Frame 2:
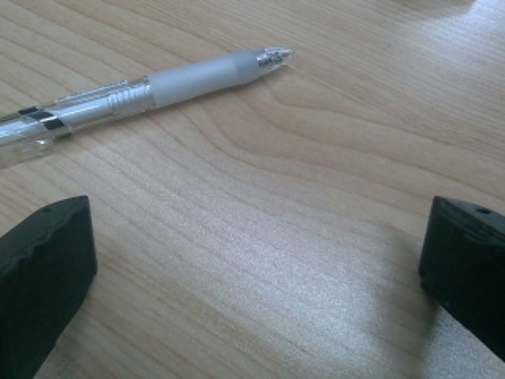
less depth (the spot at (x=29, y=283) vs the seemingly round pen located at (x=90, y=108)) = the spot at (x=29, y=283)
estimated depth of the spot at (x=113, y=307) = 0.091 m
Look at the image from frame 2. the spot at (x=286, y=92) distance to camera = 0.129 m
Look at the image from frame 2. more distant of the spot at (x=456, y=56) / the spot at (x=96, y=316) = the spot at (x=456, y=56)
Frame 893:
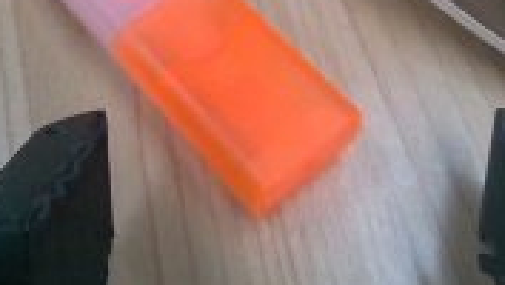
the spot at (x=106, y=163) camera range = 0.087 m
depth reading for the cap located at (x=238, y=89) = 0.104 m
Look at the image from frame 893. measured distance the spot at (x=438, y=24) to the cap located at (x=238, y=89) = 0.047 m
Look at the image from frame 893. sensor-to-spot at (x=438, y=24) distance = 0.124 m
